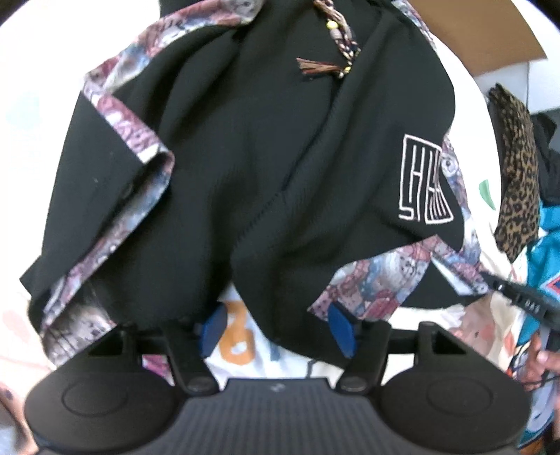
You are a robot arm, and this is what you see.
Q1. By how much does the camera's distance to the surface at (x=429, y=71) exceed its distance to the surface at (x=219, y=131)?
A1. about 42 millimetres

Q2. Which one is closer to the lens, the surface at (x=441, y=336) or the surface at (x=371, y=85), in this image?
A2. the surface at (x=441, y=336)

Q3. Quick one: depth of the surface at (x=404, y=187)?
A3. about 177 millimetres

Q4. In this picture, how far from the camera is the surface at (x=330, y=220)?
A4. about 160 millimetres

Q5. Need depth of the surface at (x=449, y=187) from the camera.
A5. about 198 millimetres

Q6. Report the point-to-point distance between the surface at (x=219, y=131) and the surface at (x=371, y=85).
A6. about 117 millimetres

